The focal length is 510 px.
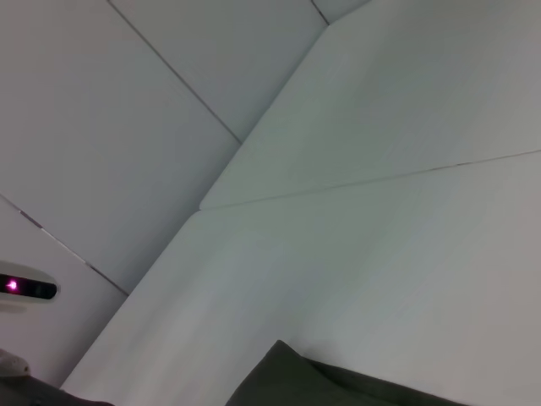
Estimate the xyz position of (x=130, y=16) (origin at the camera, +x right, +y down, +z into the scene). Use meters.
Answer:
(-0.286, -0.373, 1.020)

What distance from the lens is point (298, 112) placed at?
1019 mm

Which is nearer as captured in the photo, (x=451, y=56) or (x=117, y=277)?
(x=451, y=56)

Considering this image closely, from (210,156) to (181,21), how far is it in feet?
0.942

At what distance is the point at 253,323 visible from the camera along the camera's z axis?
597mm

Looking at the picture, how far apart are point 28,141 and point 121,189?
0.184 meters

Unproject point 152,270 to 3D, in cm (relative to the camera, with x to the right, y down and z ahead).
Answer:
(-22.9, 12.1, 95.7)

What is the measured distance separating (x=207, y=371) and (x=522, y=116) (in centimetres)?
43.9

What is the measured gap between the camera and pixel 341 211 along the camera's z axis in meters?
0.639

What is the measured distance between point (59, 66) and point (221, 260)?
19.26 inches

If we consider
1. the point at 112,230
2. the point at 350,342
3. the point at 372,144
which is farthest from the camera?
the point at 112,230

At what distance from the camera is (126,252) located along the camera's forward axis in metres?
1.014

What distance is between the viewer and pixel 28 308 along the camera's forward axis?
909 mm

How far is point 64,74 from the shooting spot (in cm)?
95.1

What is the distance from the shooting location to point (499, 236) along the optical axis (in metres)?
0.435

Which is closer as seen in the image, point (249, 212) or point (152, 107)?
point (249, 212)

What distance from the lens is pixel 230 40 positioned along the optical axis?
3.772 ft
